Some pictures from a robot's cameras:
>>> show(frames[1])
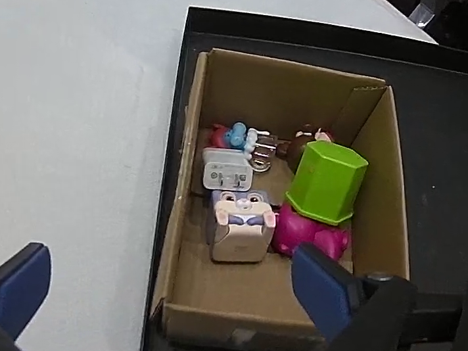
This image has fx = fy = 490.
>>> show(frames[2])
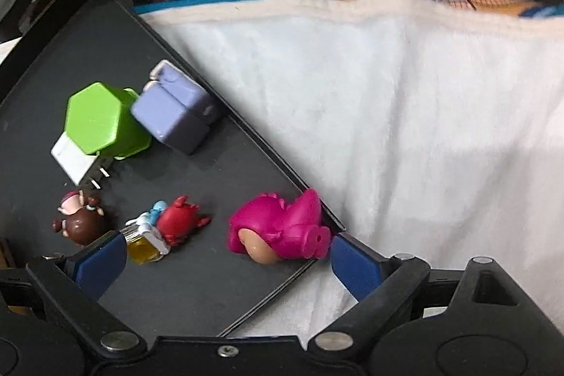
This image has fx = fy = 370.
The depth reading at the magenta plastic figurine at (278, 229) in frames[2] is 18 cm.
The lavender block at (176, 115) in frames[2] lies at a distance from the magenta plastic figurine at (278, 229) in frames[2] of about 9 cm.
